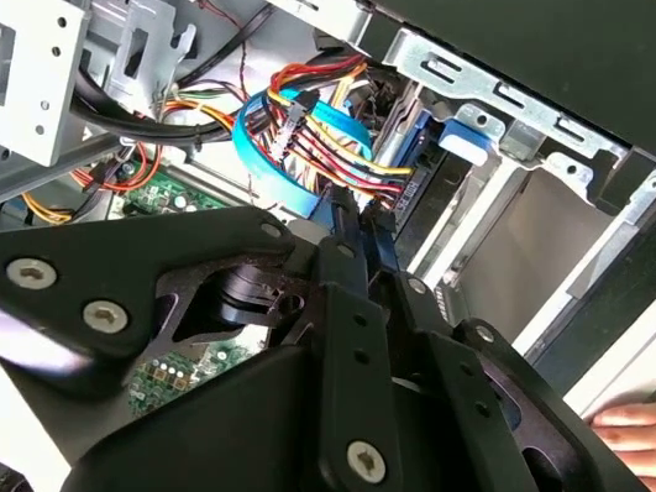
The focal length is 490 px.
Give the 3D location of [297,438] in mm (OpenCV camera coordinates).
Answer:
(-4, 28, 70)

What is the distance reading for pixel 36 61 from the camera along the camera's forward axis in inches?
6.83

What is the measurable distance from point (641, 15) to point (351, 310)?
4.80 inches

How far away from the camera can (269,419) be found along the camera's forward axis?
7.2 cm

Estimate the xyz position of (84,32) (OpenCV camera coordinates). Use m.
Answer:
(-0.086, -0.075, 0.172)

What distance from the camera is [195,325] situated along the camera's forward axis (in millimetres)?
108

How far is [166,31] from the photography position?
0.265 m

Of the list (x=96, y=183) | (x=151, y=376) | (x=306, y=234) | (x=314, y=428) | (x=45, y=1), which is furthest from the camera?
(x=151, y=376)

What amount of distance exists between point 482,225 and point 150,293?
0.303 meters

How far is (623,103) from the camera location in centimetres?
14.7

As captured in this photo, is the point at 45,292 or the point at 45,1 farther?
the point at 45,1

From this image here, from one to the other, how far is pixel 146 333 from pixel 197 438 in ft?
0.056

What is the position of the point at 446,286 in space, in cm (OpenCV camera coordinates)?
(8.6, 2.9, 35.6)

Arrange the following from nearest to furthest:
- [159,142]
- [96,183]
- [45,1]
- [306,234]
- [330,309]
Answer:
1. [330,309]
2. [306,234]
3. [45,1]
4. [159,142]
5. [96,183]

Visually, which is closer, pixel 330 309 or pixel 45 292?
pixel 45 292

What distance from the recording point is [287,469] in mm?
65

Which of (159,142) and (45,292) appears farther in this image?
(159,142)

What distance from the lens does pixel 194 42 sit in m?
0.321

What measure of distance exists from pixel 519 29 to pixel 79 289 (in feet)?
0.445

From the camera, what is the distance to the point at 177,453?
61 mm

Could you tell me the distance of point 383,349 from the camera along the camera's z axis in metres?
0.087

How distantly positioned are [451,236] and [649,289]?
0.229 feet
